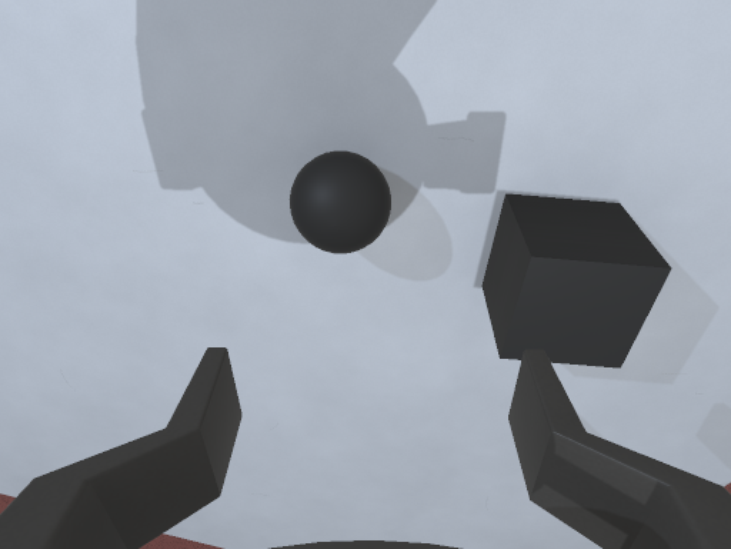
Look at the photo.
Of the block at (570, 280) and the surface at (416, 461), the one in front from the camera's view is the block at (570, 280).
Out of the surface at (93, 372) and the surface at (580, 343), closest to the camera is the surface at (580, 343).
A string stretched from the ball at (340, 202) to the block at (570, 280) would measure 0.09 metres.
Judging by eye, the ball at (340, 202) is 0.18 metres from the camera.
The estimated depth of the surface at (463, 130) from the camera is 0.20 metres.
The z-distance from the camera to the surface at (607, 269) is 0.18 metres.
The estimated depth of the surface at (117, 310) from the camera is 0.26 metres.
